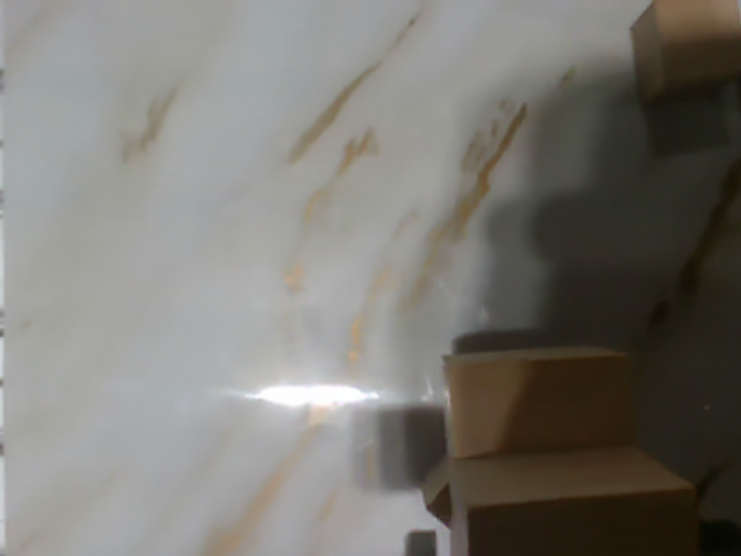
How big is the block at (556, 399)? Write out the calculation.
Actual span: about 4.9 cm
Edge pixels: (450, 407), (628, 394)
Span in the image = sqrt((628 - 450)^2 + (407 - 394)^2) = 178 px
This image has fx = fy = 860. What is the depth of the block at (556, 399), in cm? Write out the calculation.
Depth = focal length * actual span / span in the image = 860 * 4.9 / 178 = 23.7 cm
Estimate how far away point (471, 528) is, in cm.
18.8
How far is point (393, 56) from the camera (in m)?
0.33
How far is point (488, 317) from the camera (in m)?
0.33
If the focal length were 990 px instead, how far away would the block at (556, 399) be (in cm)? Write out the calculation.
Depth = focal length * actual span / span in the image = 990 * 4.9 / 178 = 27.3 cm
